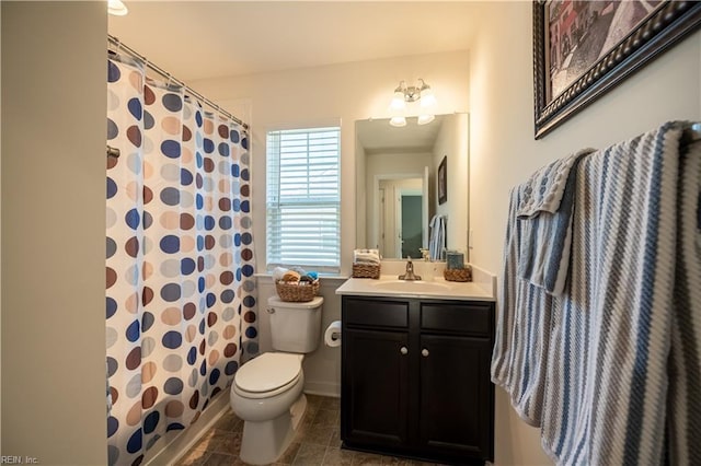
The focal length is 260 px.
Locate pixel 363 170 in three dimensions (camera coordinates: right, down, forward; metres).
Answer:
(0.10, -0.49, 2.00)

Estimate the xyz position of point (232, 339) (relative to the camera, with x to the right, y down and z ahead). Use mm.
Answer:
(-825, 748, 1820)

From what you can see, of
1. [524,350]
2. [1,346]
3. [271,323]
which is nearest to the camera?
[1,346]

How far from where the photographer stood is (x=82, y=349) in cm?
55

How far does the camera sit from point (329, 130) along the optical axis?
203 cm

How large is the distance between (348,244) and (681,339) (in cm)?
172

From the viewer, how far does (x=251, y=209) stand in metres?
2.12

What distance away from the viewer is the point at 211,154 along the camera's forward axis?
1673 mm

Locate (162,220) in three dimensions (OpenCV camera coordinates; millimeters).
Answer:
(-955, -64, 1321)

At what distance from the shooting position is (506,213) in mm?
1170

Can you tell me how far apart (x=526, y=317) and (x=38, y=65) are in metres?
1.25

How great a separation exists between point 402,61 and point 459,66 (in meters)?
0.40

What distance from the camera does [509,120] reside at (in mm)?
1146

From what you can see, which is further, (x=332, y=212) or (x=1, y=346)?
(x=332, y=212)

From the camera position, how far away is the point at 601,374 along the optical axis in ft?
1.34

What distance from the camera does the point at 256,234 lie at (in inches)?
84.0

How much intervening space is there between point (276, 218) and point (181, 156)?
83cm

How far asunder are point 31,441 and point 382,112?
2122 millimetres

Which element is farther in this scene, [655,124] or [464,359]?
[464,359]

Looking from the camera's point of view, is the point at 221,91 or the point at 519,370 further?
the point at 221,91

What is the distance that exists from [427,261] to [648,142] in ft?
5.14

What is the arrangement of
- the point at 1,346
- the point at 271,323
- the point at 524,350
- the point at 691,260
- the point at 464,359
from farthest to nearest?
the point at 271,323
the point at 464,359
the point at 524,350
the point at 1,346
the point at 691,260

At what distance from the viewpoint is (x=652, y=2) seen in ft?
1.53
